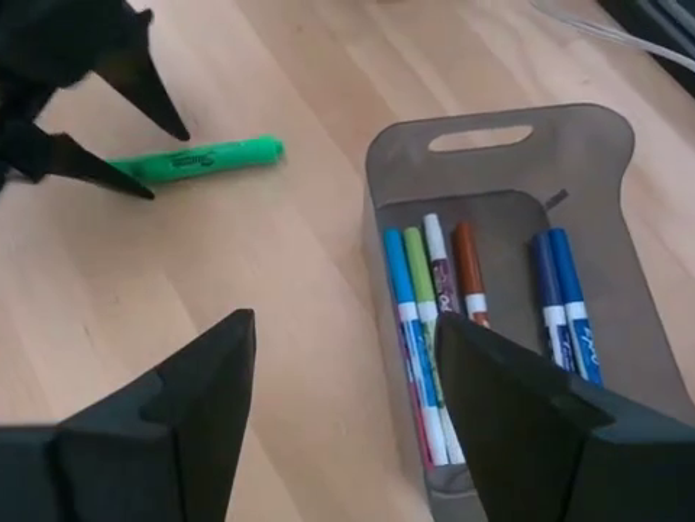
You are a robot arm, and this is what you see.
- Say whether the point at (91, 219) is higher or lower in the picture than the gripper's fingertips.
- higher
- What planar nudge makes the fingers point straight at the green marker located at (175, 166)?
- left by 9.2 cm / up by 0.7 cm
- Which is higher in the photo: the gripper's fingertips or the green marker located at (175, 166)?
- the green marker located at (175, 166)
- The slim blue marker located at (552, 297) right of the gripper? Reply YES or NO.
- YES
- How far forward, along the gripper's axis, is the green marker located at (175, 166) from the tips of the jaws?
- 20.8 cm
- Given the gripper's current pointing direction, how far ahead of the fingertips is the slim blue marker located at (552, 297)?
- 15.7 cm
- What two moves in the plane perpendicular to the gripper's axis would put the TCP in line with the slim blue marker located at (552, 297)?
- right by 13.7 cm / down by 6.2 cm
